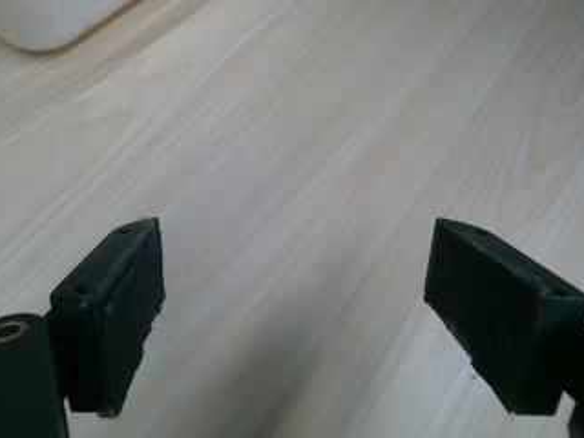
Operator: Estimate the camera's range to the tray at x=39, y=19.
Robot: 0.175 m.
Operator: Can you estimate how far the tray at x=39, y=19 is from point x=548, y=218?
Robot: 0.250 m.
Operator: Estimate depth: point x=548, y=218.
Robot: 0.182 m.
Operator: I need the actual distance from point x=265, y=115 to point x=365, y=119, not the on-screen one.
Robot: 0.049 m.
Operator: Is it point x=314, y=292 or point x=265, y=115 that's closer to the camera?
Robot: Point x=314, y=292.
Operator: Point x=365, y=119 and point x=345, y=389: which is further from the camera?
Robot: Point x=365, y=119.
